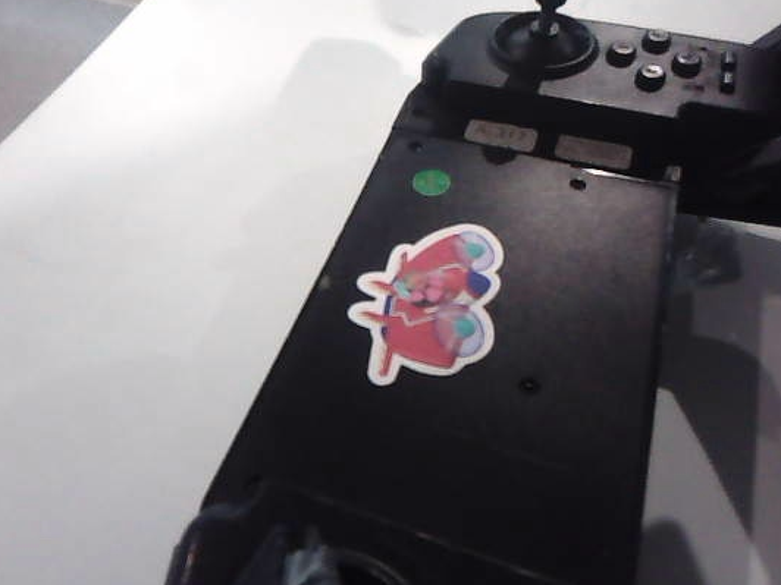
Query: For alignment with the red sticker, is a left correction of the hand required? Answer yes or no.
Result: No.
Query: How far away along the pointing direction is the red sticker from the gripper fingertips, in meters? Digits only.
Result: 0.066
